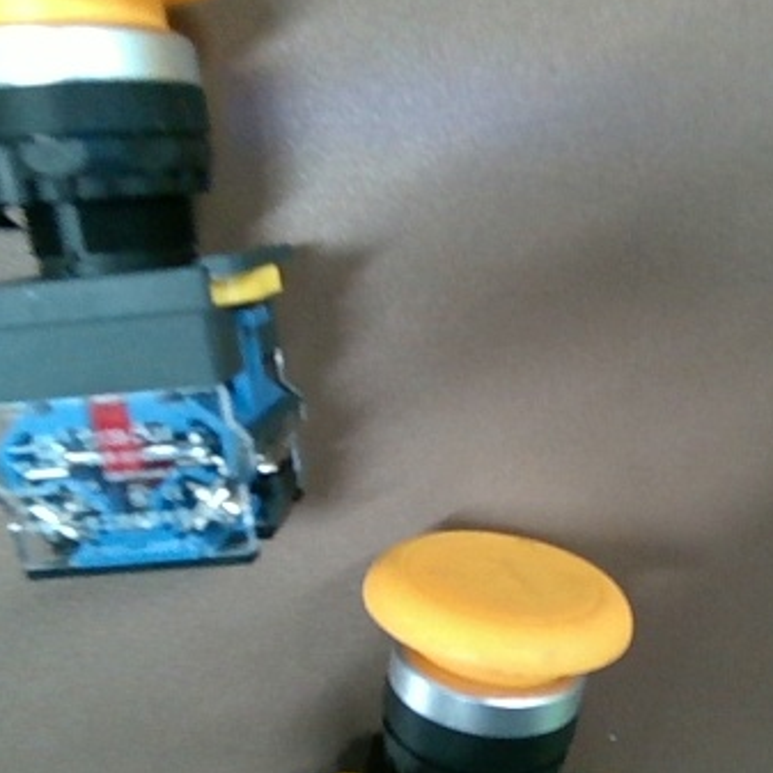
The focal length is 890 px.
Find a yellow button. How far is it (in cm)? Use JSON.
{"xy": [508, 611], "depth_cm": 12.6}
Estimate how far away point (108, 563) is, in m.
0.123
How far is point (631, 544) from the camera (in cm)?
14.9
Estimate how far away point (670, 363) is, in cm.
14.1
